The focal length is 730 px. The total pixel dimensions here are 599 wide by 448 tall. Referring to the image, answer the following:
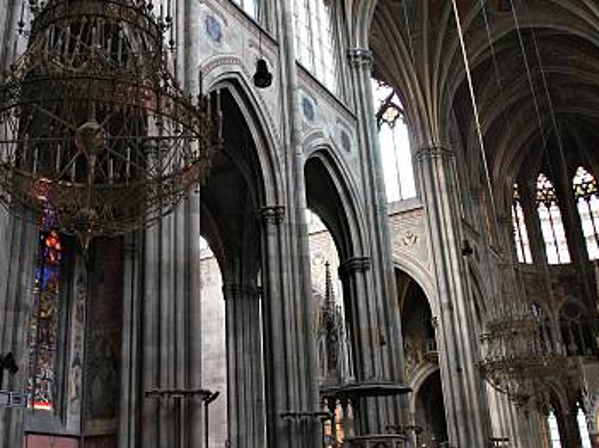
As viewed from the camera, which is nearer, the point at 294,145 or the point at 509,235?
the point at 294,145

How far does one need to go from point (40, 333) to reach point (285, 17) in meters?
8.56

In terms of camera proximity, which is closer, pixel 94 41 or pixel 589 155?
pixel 94 41

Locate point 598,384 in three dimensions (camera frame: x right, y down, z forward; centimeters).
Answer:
(1251, 673, 3287)

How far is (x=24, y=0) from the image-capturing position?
8.64 meters

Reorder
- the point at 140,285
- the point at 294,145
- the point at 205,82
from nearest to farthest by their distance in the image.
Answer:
1. the point at 140,285
2. the point at 205,82
3. the point at 294,145

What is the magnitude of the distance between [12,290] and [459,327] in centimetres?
1733

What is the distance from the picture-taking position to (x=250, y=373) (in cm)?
1822

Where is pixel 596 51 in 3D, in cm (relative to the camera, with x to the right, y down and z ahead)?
(1135, -668, 2918)

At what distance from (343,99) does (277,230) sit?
601 cm

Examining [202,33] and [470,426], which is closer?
[202,33]

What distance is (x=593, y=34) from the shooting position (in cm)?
2601

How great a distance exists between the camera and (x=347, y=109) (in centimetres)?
1867

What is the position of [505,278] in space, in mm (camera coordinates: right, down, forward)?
(8448, 2217, 31431)

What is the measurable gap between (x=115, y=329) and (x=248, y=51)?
6195 millimetres

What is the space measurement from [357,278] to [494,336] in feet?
11.7

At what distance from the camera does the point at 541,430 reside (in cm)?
3110

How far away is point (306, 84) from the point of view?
16.7 m

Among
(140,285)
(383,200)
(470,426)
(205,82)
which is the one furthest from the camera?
(470,426)

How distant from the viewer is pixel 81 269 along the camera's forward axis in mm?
15254

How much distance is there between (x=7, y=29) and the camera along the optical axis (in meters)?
8.25

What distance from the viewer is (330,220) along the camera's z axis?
18.4 m

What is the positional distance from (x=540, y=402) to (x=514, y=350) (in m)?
3.62
